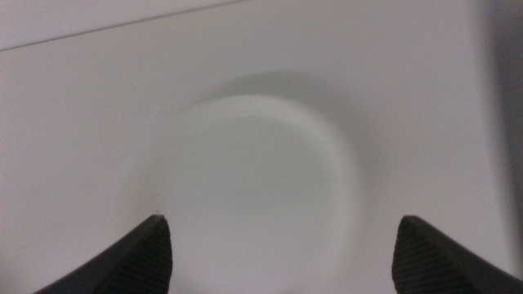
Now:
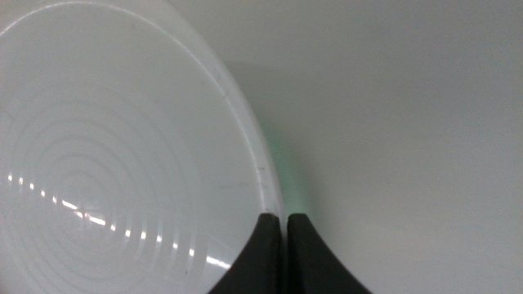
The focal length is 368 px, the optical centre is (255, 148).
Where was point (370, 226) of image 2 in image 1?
out of view
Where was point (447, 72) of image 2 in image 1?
[107, 204]
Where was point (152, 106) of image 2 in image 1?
out of view
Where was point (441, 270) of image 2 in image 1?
out of view
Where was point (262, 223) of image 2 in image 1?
on the gripper
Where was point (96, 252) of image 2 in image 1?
out of view
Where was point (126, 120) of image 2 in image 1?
out of view
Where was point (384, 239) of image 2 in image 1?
out of view
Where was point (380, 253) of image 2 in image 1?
out of view
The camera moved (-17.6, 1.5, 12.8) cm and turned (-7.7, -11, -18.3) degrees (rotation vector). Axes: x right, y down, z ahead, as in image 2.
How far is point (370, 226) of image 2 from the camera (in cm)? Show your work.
Match in image 1: out of view, so can't triangulate
Estimated depth ≈ 21.5 cm
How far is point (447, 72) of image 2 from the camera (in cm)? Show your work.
Match in image 1: (107, 204)
Lens distortion: small
Corrected for the turn = (107, 204) rotated by (7.7, 11, 18.3) degrees = (182, 118)
Parallax in x = 182 − 447 = -265 px
Pixels from centre = 182 − 255 = -73 px
Depth = (focal length × move right − pixels from centre × move ahead) ÷ parallax = (368 × (-17.6) − (-73) × 12.8) ÷ (-265) = (-6476.8 − (-934.4)) ÷ (-265) = -5542.4 ÷ (-265) = 20.9 cm
